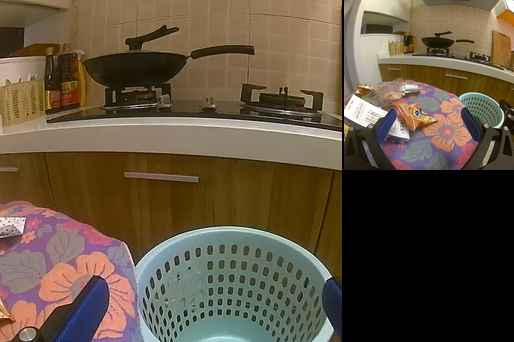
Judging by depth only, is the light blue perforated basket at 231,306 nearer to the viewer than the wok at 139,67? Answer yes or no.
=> yes
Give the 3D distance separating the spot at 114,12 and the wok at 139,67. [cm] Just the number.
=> 56.0
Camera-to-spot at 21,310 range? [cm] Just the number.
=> 19.5
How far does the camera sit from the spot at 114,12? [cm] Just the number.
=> 96.8
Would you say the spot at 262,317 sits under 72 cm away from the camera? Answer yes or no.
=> yes
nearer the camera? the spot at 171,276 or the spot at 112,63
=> spot at 171,276
